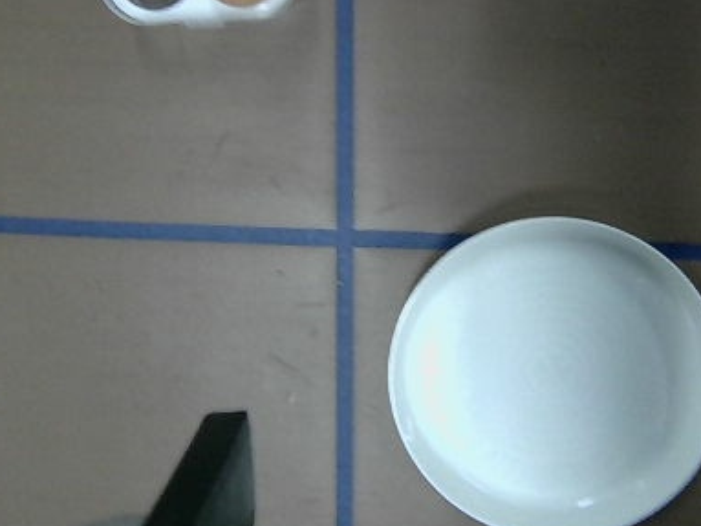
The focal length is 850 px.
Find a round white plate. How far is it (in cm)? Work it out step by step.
Position in the image: (557, 369)
Edges: (439, 261), (673, 496)
Size in the image = √((673 - 439)² + (496 - 261)²) = 332 px
True size ≈ 19.0 cm
Depth = focal length × true size / size in the image = 850 × 19.0 / 332 = 48.6 cm
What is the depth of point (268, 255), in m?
0.48
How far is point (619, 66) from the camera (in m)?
0.45
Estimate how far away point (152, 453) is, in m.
0.50
